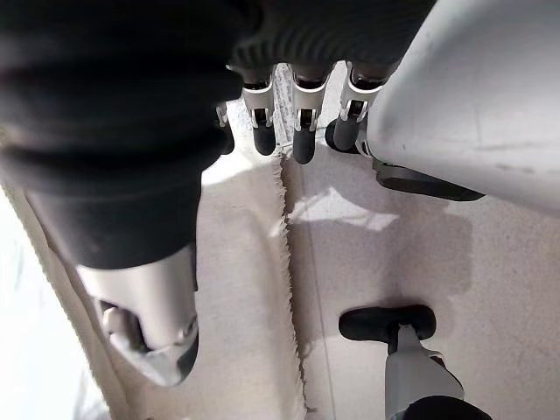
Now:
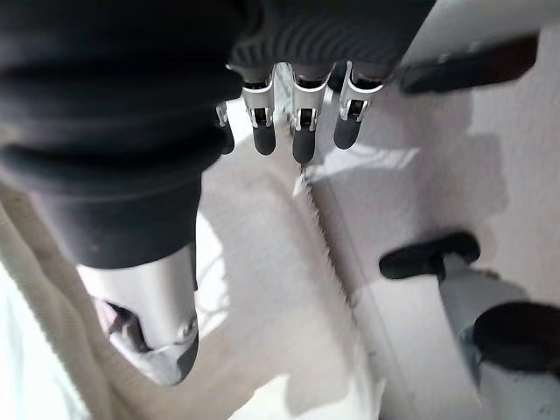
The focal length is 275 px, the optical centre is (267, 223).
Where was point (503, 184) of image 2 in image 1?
[467, 268]
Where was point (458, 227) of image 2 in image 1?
[420, 299]
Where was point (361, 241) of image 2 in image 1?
[327, 292]
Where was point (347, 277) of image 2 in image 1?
[305, 325]
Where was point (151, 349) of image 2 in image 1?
on the gripper
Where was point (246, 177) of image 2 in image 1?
[225, 209]
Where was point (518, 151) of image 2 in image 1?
[485, 241]
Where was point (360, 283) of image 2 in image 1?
[317, 333]
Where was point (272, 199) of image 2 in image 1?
[246, 236]
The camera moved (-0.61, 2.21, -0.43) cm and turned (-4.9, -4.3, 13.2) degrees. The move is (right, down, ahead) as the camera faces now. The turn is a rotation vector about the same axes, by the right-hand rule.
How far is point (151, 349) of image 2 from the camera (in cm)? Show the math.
Match in image 1: it moves with the camera, so can't triangulate
Depth ≈ 13.3 cm
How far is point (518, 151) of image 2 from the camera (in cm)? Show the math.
Match in image 1: (485, 241)
Lens distortion: small
Without the rotation = (485, 241) rotated by (4.9, 4.3, -13.2) degrees = (518, 162)
Parallax in y = 162 − 151 = 11 px
Pixels from centre = 162 − 223 = -61 px
Depth = (focal length × move down − pixels from centre × move ahead) ÷ parallax = (275 × 2.21 − (-61) × (-0.43)) ÷ 11 = (607.75 − 26.23) ÷ 11 = 581.52 ÷ 11 = 52.9 cm
